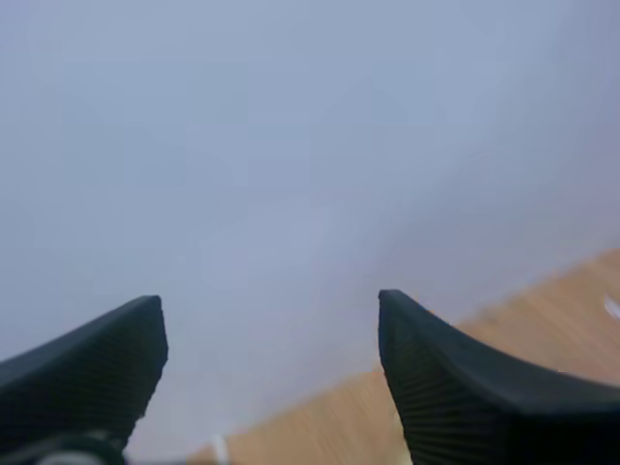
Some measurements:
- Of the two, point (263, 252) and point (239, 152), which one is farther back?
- Point (263, 252)
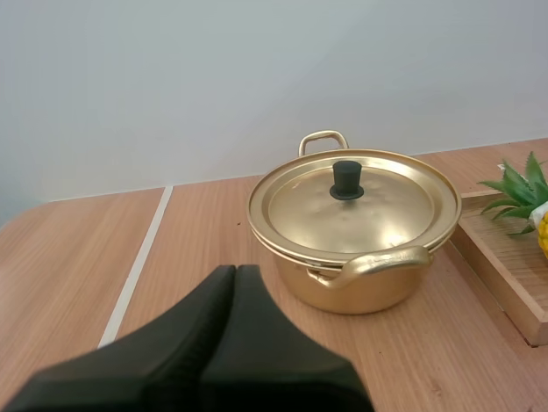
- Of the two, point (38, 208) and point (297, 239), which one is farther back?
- Point (38, 208)
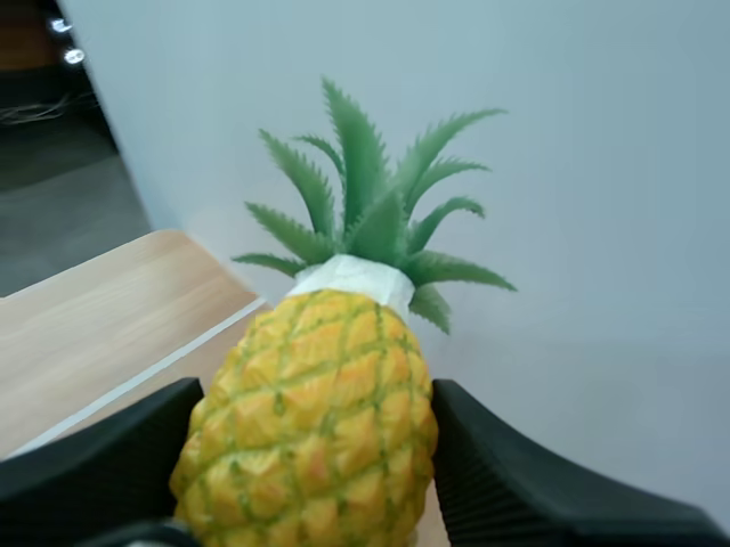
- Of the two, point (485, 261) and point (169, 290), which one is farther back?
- Point (169, 290)
